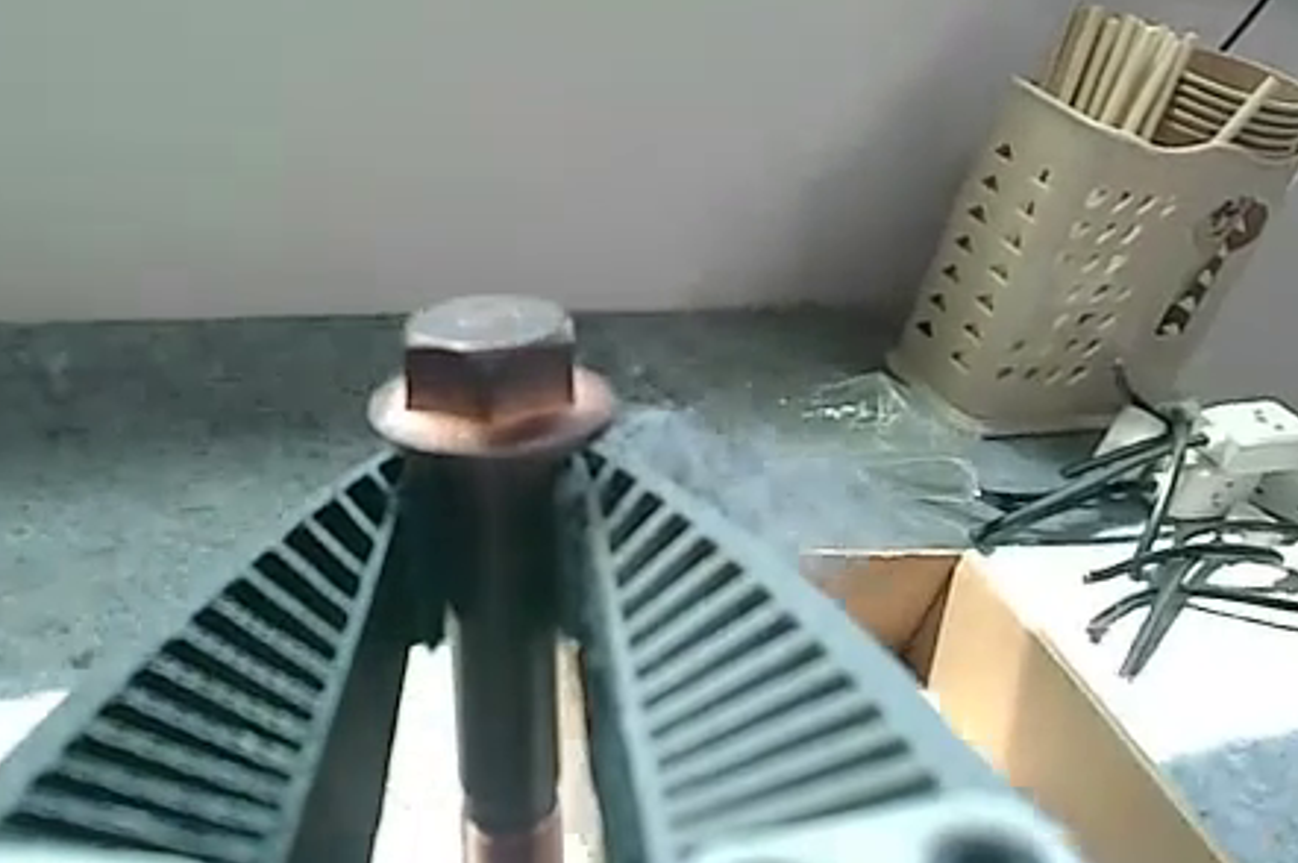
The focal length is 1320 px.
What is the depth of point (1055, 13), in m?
0.667
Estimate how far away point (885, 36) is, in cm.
62.6
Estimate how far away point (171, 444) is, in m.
0.464
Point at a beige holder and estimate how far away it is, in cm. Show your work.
Pixel: (1093, 242)
Endpoints: (1009, 431), (1149, 144)
Apparent span = √((1149 - 1009)² + (431 - 144)²) = 319 px
Real span ≈ 15.6 cm
Depth = focal length × real span / apparent span = 1320 × 15.6 / 319 = 64.6 cm
